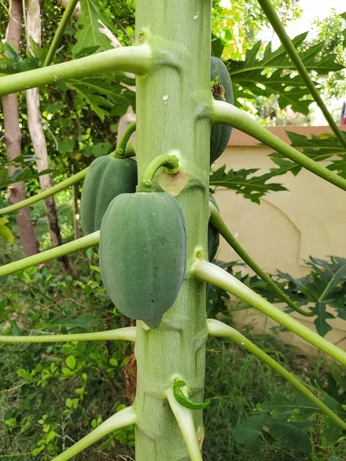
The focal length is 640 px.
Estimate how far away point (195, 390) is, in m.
0.928
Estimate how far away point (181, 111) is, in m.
0.843
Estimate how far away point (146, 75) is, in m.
0.838
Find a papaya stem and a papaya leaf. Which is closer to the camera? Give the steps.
Papaya stem: pixel (249, 260), depth ≈ 105.0 cm
Papaya leaf: pixel (246, 182), depth ≈ 146.4 cm
Comparison: 105.0 < 146.4
Closer to the camera: papaya stem
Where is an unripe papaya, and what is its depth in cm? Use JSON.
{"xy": [144, 253], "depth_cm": 78.2}
